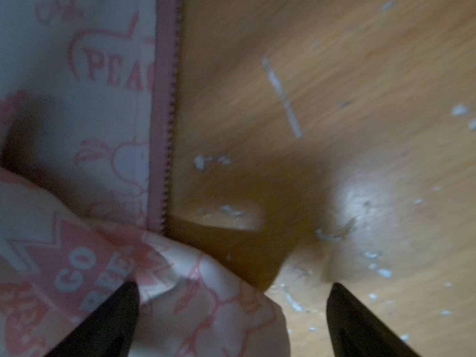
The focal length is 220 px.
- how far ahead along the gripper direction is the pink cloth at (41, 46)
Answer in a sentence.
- The approach depth from the fingertips to the pink cloth at (41, 46) is about 27 mm.
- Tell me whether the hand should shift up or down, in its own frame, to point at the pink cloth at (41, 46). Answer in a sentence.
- In the tool frame, pointing straight at the pink cloth at (41, 46) requires the gripper to move up.
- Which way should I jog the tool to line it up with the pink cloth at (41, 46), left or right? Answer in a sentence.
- To reach the pink cloth at (41, 46), the hand has to go left.
